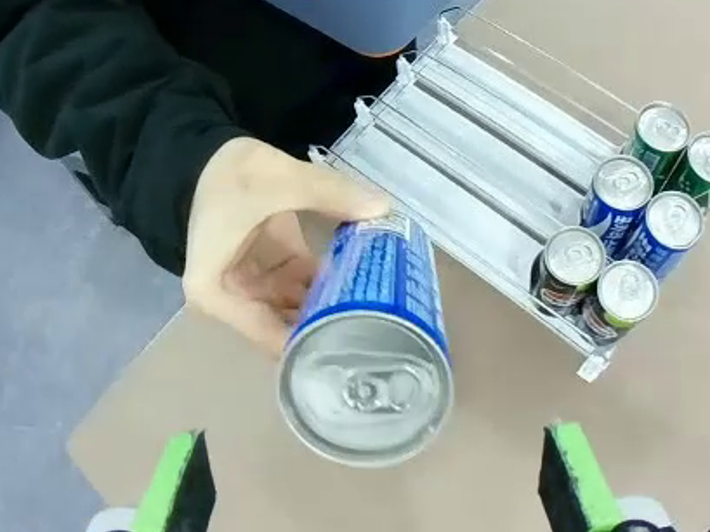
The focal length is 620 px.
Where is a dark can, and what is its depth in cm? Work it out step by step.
Pixel: (570, 265)
Edge pixels: (542, 250), (592, 287)
Size in pixels = sqrt((592 - 542)^2 + (287 - 250)^2) = 62 px
Physical size: about 5.2 cm
Depth = focal length * physical size / size in pixels = 620 * 5.2 / 62 = 52.0 cm
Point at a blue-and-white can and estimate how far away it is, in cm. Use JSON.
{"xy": [620, 192], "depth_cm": 49.7}
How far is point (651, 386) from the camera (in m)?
0.57
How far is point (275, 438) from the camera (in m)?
0.60
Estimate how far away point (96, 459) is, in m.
0.62
